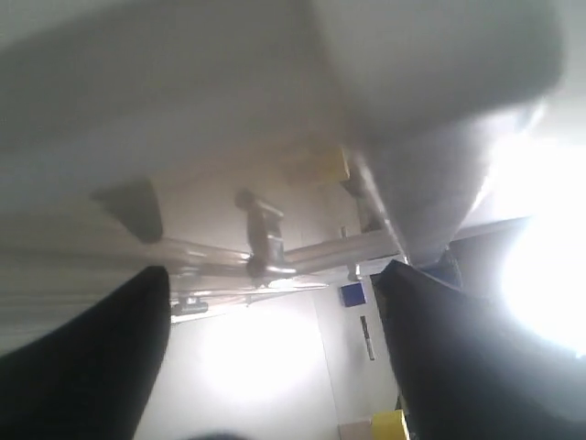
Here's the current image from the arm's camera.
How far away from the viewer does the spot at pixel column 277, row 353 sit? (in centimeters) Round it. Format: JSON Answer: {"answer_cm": 66}
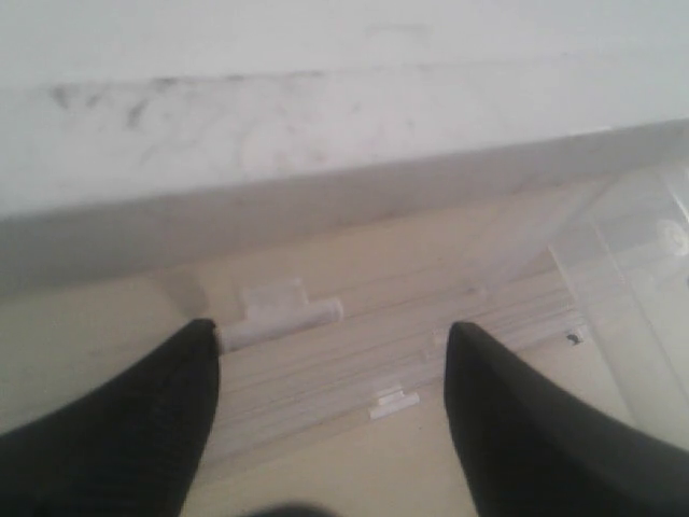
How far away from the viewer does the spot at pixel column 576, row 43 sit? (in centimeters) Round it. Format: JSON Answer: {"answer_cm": 10}
